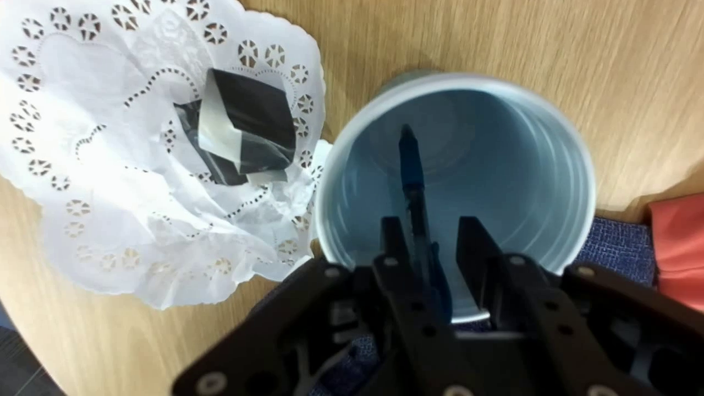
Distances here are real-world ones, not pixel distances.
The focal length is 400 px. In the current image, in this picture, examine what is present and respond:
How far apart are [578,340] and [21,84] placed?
0.298 meters

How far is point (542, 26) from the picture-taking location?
22.6cm

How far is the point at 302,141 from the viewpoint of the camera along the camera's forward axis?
243mm

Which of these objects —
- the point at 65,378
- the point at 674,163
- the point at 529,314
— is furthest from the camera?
the point at 65,378

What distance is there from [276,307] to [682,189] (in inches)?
11.36

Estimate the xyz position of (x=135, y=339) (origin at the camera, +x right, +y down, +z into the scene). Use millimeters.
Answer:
(-189, 120, 346)

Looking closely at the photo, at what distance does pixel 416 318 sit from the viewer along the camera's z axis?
9.3 centimetres

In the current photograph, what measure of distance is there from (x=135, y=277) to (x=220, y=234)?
6.9 cm

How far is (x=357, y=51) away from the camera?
0.236m

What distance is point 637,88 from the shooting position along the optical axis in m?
0.239

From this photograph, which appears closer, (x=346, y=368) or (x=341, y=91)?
(x=341, y=91)

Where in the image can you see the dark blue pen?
[412,165]

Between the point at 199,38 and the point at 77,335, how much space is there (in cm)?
28.1

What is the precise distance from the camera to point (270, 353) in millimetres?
88

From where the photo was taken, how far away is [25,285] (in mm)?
322

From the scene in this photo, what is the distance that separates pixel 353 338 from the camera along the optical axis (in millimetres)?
124

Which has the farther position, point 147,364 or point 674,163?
point 147,364

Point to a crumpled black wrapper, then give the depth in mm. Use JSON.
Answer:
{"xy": [253, 121], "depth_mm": 218}

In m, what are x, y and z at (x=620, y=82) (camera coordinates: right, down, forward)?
(0.156, -0.069, 0.238)

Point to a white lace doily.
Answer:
[110,220]
